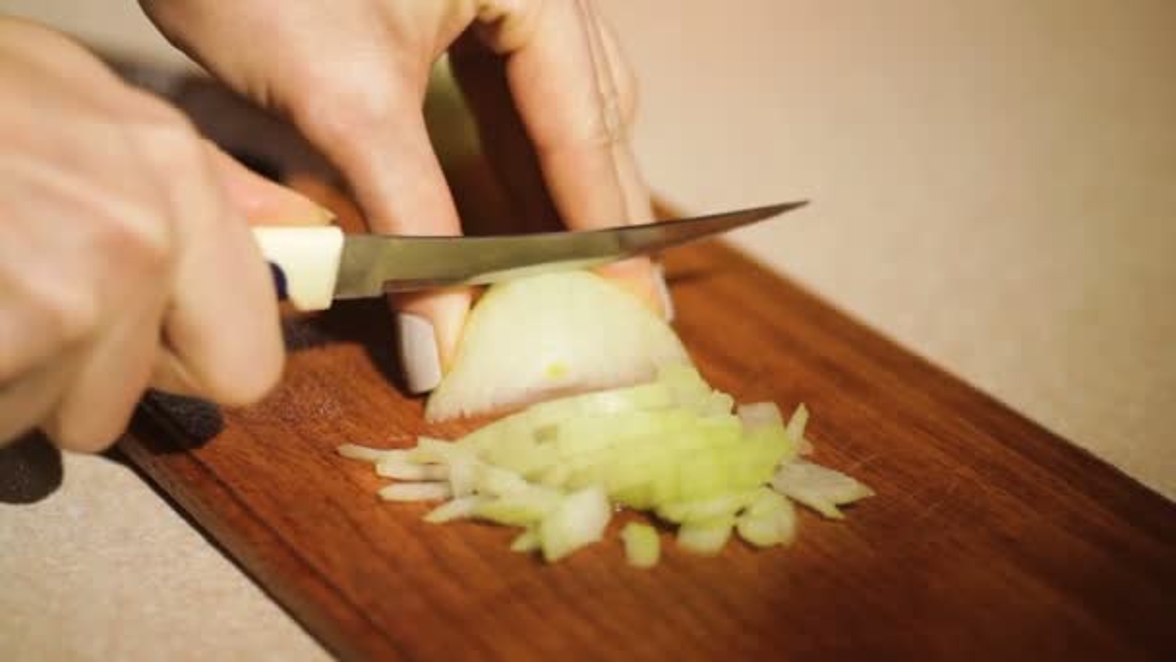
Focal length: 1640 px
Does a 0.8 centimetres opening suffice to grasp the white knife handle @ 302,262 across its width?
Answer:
nope
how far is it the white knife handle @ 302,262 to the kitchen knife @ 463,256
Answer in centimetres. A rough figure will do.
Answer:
5 centimetres
